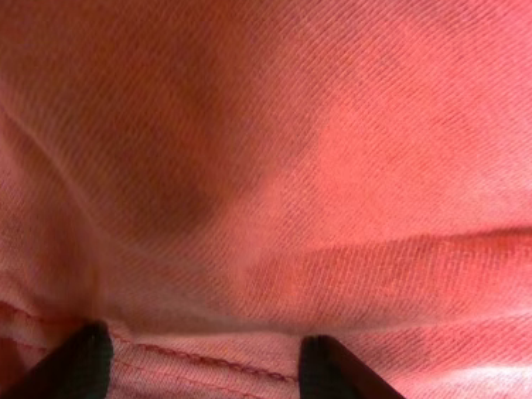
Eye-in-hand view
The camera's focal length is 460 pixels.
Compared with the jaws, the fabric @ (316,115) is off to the right.
